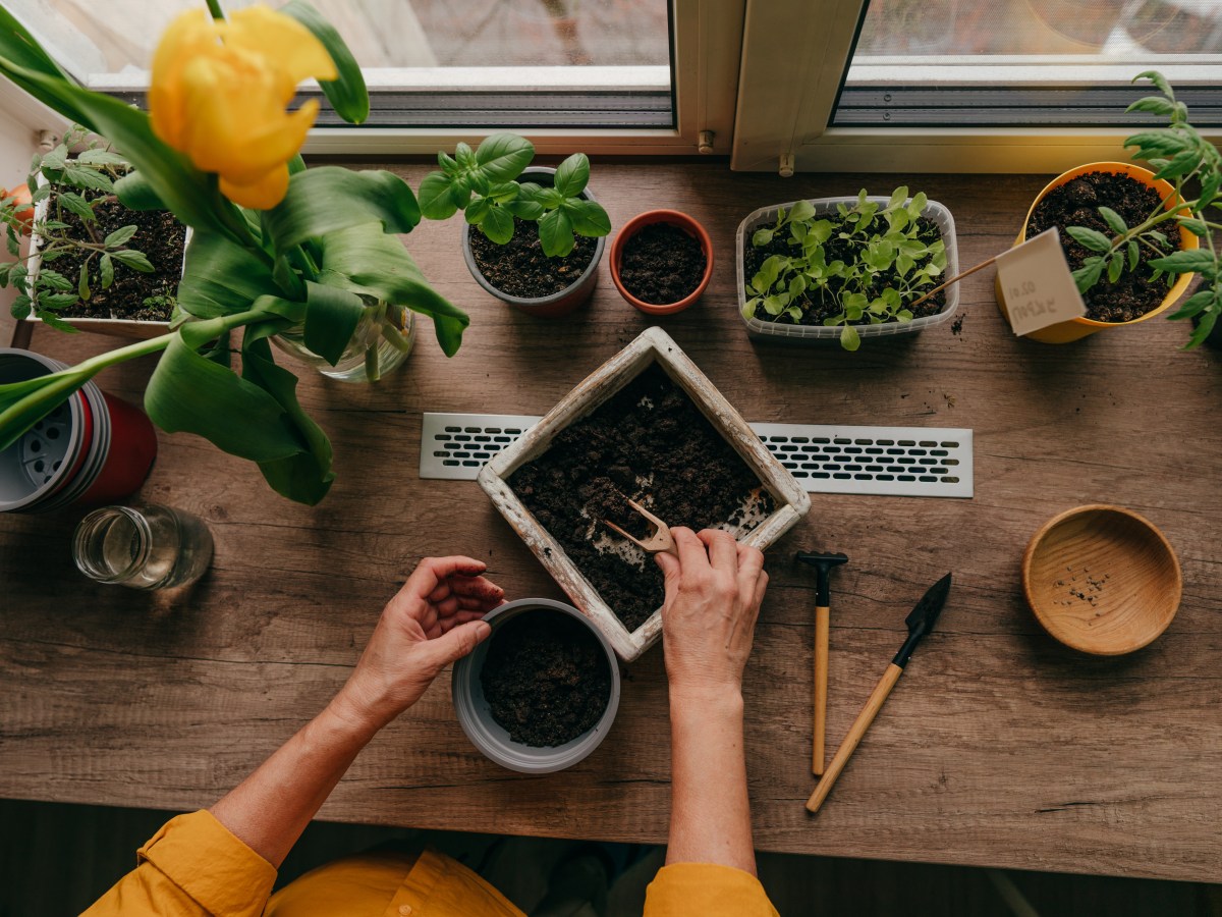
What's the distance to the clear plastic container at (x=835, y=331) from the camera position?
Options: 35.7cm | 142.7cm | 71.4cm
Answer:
71.4cm
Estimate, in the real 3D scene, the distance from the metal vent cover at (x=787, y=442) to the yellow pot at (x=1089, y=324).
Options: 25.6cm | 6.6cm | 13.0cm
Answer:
25.6cm
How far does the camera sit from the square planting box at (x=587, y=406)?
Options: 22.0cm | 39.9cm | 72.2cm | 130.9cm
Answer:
72.2cm
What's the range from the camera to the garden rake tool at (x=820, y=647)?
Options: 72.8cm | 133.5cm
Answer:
72.8cm
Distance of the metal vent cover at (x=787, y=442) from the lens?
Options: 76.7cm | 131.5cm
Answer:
76.7cm
